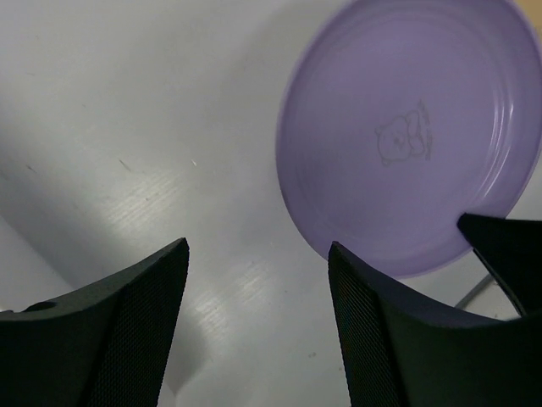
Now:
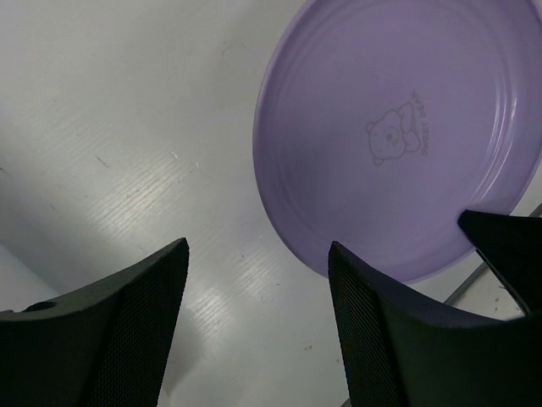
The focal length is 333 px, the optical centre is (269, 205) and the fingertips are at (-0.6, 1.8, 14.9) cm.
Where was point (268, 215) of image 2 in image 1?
[289, 214]
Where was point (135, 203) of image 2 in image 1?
[153, 206]
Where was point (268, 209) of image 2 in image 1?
[289, 208]
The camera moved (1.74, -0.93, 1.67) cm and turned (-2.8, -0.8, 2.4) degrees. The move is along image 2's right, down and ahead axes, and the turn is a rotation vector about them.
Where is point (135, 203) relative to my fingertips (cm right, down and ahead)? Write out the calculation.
Match in image 1: (153, 206)
Lens distortion: small
Without the rotation = (153, 206) rotated by (2.8, 0.8, -2.4) degrees = (158, 194)
Shift in x = 158 - 135 = 23 px
Pixels from centre = 158 - 269 = -111 px
Depth = (focal length * move right - pixels from centre * move ahead) / shift = (333 * 1.74 - (-111) * 1.67) / 23 = (579.42 - (-185.37)) / 23 = 764.79 / 23 = 33.3 cm
Right of the camera = (x - centre x) * depth / focal length = (135 - 269) * 33.3 / 333 = -13.4 cm
Down from the camera = (y - centre y) * depth / focal length = (203 - 205) * 33.3 / 333 = -0.2 cm
Offset = (right, down, depth) - fingertips = (-13.4, -0.2, 33.3) - (-0.6, 1.8, 14.9) = (-12.8, -2.0, 18.4) cm
Would closing now pinch that exact spot? no
